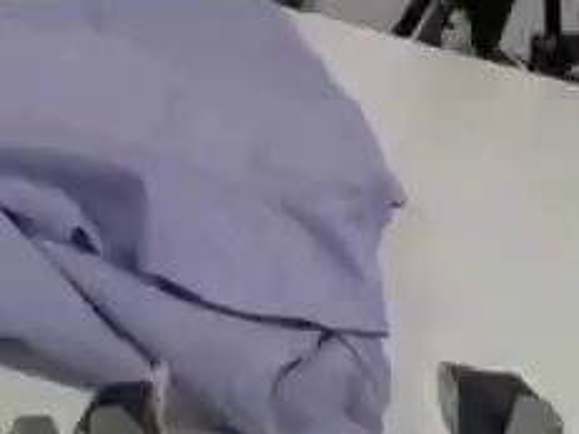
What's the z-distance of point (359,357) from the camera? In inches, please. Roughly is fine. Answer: 11 inches
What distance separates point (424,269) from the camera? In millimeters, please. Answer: 348 millimeters
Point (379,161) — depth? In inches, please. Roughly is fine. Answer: 16 inches
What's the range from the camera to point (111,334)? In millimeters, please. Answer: 263 millimeters
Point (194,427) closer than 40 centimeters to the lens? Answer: yes
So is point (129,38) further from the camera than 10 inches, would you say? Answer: yes
